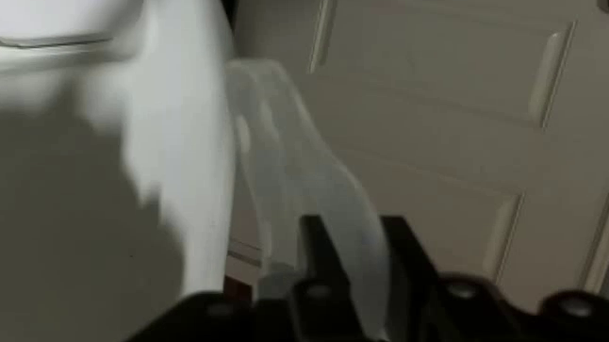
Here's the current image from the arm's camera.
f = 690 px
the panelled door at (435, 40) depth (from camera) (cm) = 151.4
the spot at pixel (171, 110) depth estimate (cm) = 37.2
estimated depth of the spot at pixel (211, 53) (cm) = 39.9
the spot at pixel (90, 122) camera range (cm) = 32.0
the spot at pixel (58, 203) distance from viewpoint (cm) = 31.1
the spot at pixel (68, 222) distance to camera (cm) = 32.0
